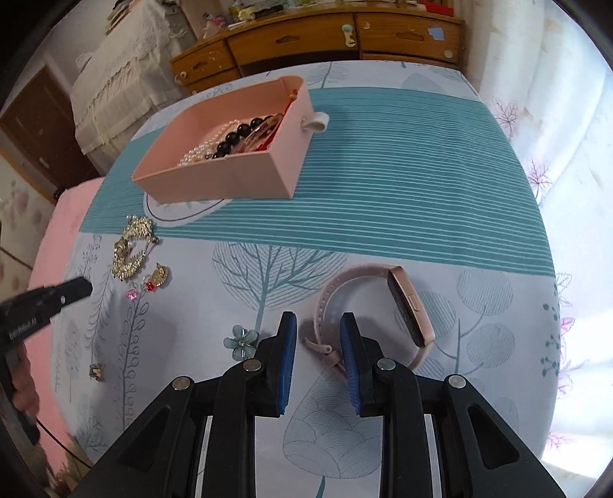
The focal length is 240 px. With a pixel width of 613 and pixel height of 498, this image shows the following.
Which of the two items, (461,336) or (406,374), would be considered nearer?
(406,374)

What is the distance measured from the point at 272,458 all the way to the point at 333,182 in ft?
0.646

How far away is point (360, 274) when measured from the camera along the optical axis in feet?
0.448

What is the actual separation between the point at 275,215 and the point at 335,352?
106 mm

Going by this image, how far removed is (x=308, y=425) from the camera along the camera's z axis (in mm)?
111

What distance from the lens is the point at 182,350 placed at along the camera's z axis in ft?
0.468

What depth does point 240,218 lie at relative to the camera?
0.582 ft

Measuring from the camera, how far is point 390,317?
0.417 feet

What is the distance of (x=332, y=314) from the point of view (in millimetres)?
134

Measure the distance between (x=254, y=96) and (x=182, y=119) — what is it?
3.94 inches

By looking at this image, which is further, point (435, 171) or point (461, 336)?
point (435, 171)

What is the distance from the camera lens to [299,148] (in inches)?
6.81

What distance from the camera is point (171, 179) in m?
0.169

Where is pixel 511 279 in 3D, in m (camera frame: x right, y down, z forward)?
(0.130, 0.011, 0.117)

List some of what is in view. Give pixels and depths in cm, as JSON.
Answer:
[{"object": "pink smartwatch", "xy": [383, 307], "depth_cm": 13.0}, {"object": "blue flower brooch", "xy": [241, 340], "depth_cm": 13.7}, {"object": "pink box", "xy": [230, 179], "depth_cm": 16.2}, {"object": "gold hair comb", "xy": [132, 246], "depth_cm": 20.0}]

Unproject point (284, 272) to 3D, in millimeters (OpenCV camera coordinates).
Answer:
(-21, 6, 151)

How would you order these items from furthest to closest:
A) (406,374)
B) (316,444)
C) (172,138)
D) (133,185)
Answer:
(133,185) → (172,138) → (316,444) → (406,374)

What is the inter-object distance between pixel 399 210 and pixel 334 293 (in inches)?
2.85
